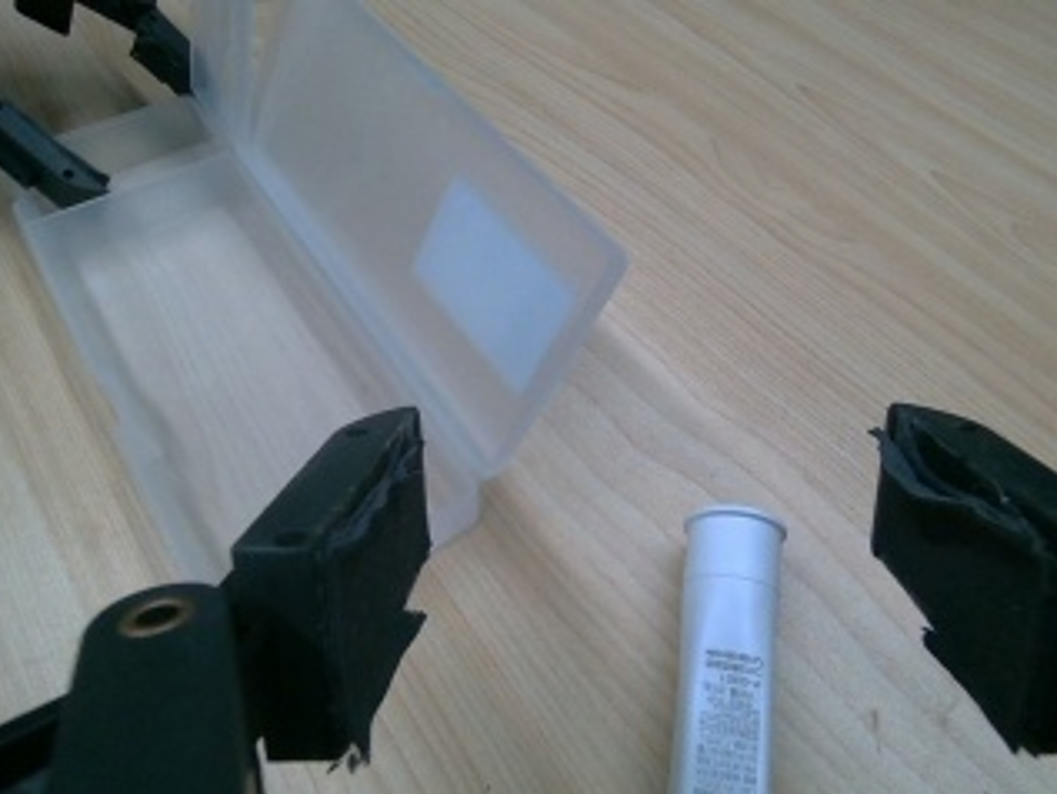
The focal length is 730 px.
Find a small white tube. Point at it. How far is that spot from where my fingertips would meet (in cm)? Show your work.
Where the fingertips would meet: pixel (646, 442), depth ≈ 11.2 cm
Small white tube: pixel (728, 665), depth ≈ 16.2 cm
Forward = object depth - fingertip depth = 16.2 - 11.2 = 5.0 cm
Right of the fingertips ≈ 2.2 cm
Down from the fingertips ≈ 5.3 cm
Total distance = √(forward² + right² + down²) = √(5.0² + 2.2² + 5.3²) = 7.6 cm
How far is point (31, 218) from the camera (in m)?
0.254
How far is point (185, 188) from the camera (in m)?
0.275
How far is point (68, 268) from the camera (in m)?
0.250
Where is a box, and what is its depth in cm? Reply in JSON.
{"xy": [198, 315], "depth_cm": 24.1}
